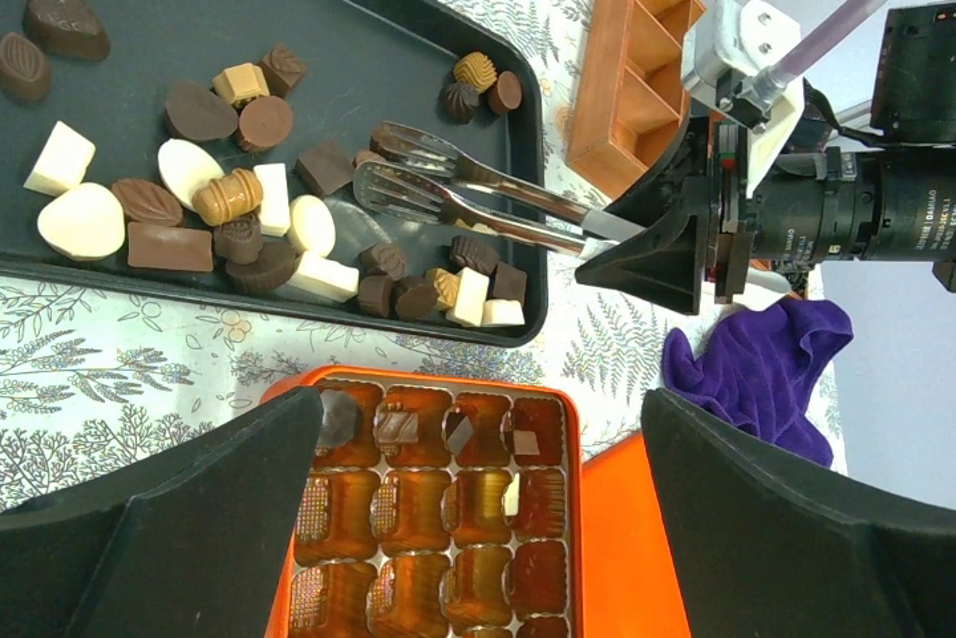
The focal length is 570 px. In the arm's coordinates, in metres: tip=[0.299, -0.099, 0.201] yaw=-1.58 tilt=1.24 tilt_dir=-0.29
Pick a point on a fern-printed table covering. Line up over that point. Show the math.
Fern-printed table covering: at (79, 375)
Where the gripper would land: (258, 439)
Gap right in the image ≈ -0.081 m
Gap up in the image ≈ 0.024 m
Image right, in the arm's axes = (cos(yaw), sin(yaw)) = (cos(-1.58), sin(-1.58)) = (-0.009, -1.000)
Image up, in the arm's axes = (-sin(yaw), cos(yaw)) = (1.000, -0.009)
Move = gap right × image right + gap up × image up = -0.081 × (-0.009, -1.000) + 0.024 × (1.000, -0.009) = (0.025, 0.081) m
New position = tip + move = (0.299, -0.099) + (0.025, 0.081) = (0.324, -0.018) m
Length of the move = √(0.025² + 0.081²) = 0.085 m
Lined up before moving (within 0.02 m)? 0.085 ≥ 0.02, so no
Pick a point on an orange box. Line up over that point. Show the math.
Orange box: at (465, 388)
Where the gripper would land: (258, 439)
Gap right in the image ≈ 0.096 m
Gap up in the image ≈ 0.030 m
Image right, in the arm's axes = (cos(yaw), sin(yaw)) = (cos(-1.58), sin(-1.58)) = (-0.009, -1.000)
Image up, in the arm's axes = (-sin(yaw), cos(yaw)) = (1.000, -0.009)
Move = gap right × image right + gap up × image up = 0.096 × (-0.009, -1.000) + 0.030 × (1.000, -0.009) = (0.029, -0.096) m
New position = tip + move = (0.299, -0.099) + (0.029, -0.096) = (0.328, -0.195) m
Length of the move = √(0.029² + (-0.096)²) = 0.100 m
Lined up before moving (within 0.02 m)? 0.100 ≥ 0.02, so no
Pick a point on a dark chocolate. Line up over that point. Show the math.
Dark chocolate: at (20, 65)
Where the gripper would land: (258, 439)
Gap right in the image ≈ -0.123 m
Gap up in the image ≈ 0.157 m
Image right, in the arm's axes = (cos(yaw), sin(yaw)) = (cos(-1.58), sin(-1.58)) = (-0.009, -1.000)
Image up, in the arm's axes = (-sin(yaw), cos(yaw)) = (1.000, -0.009)
Move = gap right × image right + gap up × image up = -0.123 × (-0.009, -1.000) + 0.157 × (1.000, -0.009) = (0.158, 0.122) m
New position = tip + move = (0.299, -0.099) + (0.158, 0.122) = (0.457, 0.023) m
Length of the move = √(0.158² + 0.122²) = 0.200 m
Lined up before moving (within 0.02 m)? 0.200 ≥ 0.02, so no
